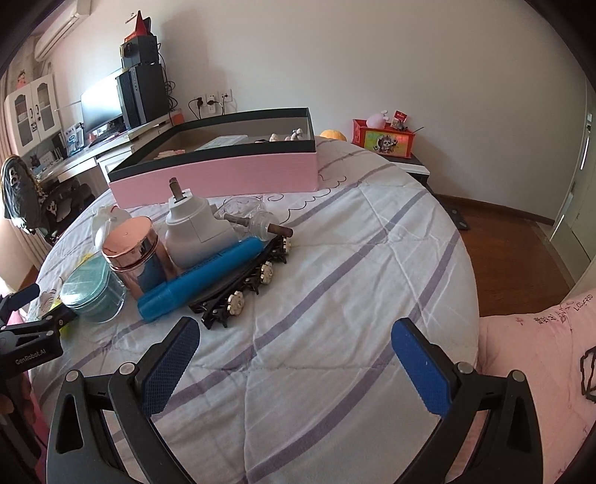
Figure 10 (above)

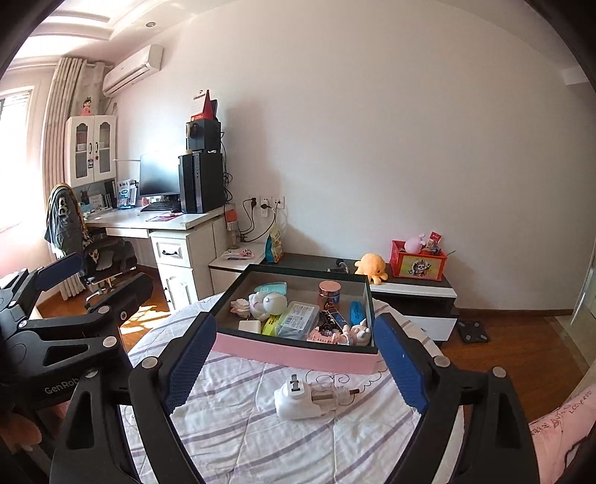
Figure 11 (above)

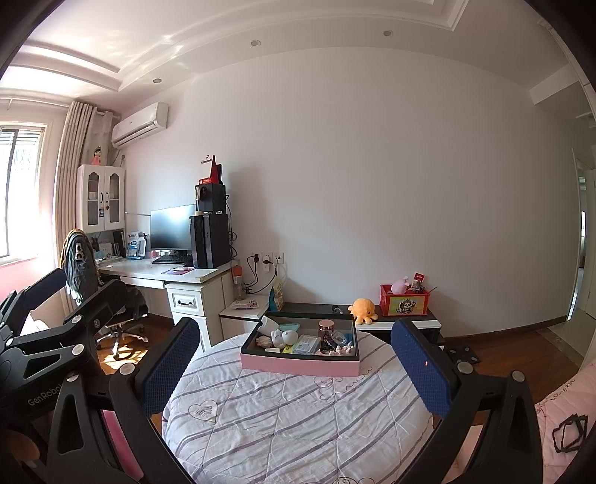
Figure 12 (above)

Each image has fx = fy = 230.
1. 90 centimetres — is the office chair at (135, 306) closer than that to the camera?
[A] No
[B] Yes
A
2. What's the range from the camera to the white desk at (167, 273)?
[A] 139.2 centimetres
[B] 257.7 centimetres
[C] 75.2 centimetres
A
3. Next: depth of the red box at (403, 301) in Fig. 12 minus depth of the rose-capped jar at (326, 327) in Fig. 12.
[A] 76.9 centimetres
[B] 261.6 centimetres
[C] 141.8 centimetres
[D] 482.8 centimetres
A
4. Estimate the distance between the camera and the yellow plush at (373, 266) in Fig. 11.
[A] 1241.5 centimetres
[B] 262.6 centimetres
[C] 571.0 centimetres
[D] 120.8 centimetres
D
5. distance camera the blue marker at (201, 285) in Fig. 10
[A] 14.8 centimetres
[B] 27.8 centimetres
A
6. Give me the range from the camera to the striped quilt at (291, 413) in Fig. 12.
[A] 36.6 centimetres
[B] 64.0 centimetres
A
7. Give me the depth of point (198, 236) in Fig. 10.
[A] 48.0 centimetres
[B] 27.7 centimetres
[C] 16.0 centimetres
C
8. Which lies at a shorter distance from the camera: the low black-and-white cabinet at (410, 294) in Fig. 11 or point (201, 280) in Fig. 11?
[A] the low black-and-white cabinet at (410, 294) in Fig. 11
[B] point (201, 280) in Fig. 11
A
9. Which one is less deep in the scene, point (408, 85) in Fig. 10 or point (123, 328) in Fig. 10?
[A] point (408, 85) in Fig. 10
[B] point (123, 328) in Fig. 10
B
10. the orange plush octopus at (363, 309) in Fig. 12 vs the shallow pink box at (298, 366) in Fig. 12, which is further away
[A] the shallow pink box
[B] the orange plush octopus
B
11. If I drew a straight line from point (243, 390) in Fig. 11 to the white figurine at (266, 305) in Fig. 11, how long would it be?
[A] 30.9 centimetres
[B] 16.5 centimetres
B
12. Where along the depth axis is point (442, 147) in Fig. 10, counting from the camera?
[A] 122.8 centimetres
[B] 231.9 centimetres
A
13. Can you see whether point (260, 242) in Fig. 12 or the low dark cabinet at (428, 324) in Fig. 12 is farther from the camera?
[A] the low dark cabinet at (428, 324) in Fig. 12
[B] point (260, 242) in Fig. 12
B
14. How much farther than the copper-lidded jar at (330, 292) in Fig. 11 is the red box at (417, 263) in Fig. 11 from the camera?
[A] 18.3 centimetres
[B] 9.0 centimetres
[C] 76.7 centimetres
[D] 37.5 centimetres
C
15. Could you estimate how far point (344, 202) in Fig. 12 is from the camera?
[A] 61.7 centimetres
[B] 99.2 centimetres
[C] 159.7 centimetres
C
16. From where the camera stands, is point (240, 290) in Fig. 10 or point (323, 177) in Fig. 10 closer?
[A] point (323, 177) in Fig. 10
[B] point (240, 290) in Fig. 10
B
